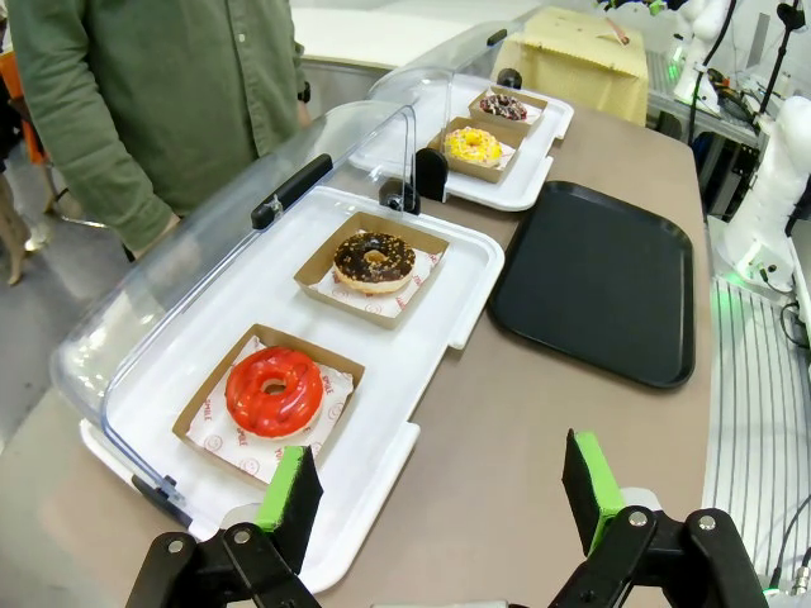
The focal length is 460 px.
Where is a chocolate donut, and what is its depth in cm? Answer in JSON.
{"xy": [373, 262], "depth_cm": 51.7}
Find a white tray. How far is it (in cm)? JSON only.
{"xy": [255, 290], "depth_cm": 52.4}
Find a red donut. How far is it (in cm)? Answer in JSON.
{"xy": [280, 414], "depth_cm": 38.8}
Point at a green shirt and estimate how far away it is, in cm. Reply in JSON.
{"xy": [156, 98], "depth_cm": 47.4}
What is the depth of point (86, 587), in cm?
29.7
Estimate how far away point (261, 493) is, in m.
0.371
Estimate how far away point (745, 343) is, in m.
0.678
